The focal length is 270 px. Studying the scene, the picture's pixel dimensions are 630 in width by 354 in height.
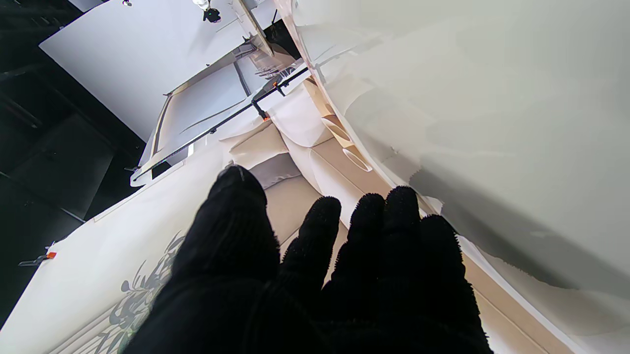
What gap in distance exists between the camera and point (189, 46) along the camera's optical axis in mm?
2332

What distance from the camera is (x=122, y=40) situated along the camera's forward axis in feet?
7.628

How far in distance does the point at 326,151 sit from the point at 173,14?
2.331 m

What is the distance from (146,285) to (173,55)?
239.0 centimetres

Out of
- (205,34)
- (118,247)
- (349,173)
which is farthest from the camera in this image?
(205,34)

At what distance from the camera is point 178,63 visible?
7.997 feet

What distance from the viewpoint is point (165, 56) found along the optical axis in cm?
240.1

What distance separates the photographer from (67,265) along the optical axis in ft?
2.881

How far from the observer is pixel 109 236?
88.9cm

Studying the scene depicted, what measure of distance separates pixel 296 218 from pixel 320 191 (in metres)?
0.081

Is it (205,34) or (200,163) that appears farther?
(205,34)

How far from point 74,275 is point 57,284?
6.4 centimetres

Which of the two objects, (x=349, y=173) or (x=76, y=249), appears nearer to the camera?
(x=349, y=173)

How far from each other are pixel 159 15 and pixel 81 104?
1531 millimetres

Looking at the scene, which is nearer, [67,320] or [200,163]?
[67,320]

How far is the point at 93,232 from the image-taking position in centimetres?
95.2

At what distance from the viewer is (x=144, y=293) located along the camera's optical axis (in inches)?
24.97

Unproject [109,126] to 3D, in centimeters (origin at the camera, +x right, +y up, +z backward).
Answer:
(-239.9, 63.3, -305.0)

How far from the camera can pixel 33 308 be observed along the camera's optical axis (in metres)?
0.792

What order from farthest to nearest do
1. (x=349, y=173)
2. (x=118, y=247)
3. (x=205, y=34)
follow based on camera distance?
(x=205, y=34) → (x=118, y=247) → (x=349, y=173)

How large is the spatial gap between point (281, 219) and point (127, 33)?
2.677m

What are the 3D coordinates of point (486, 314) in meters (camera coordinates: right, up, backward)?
(0.216, -0.173, -0.345)

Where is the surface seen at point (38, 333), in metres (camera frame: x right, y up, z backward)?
(-0.749, -0.405, -0.702)
